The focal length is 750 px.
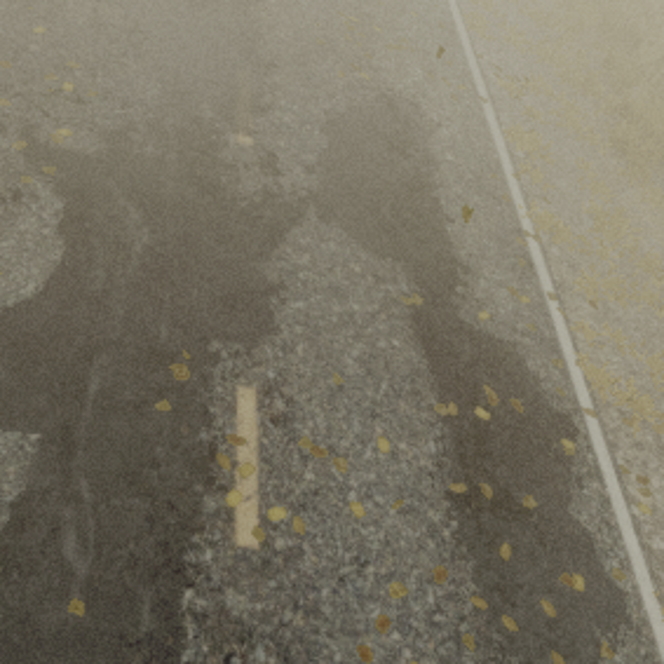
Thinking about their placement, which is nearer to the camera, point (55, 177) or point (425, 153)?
point (55, 177)

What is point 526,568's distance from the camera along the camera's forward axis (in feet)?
20.3

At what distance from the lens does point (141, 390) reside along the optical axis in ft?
19.6

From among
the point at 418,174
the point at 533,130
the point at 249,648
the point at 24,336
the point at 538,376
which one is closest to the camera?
the point at 249,648

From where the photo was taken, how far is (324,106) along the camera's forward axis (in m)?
9.85

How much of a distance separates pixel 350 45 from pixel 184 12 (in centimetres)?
235

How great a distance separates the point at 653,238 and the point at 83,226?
775cm

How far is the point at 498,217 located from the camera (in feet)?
31.8

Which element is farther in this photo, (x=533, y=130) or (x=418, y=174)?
(x=533, y=130)

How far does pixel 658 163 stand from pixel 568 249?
10.0 feet

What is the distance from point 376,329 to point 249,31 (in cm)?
511

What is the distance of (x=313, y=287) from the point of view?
753cm

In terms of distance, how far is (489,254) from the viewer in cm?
905

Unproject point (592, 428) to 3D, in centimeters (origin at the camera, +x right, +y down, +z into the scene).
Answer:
(257, 102, 773)

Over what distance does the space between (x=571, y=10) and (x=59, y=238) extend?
1209cm

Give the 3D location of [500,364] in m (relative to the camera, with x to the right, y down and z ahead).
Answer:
(1.67, 0.39, 7.81)

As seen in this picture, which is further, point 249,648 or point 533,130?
point 533,130

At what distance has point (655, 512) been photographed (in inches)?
293

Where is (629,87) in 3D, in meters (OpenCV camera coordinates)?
(4.81, -3.86, 13.65)

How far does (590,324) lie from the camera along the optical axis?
9.12m

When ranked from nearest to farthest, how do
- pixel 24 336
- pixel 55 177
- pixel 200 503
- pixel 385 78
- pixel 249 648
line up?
1. pixel 249 648
2. pixel 200 503
3. pixel 24 336
4. pixel 55 177
5. pixel 385 78

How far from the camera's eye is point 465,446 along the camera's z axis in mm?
6845

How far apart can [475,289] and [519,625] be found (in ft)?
12.6
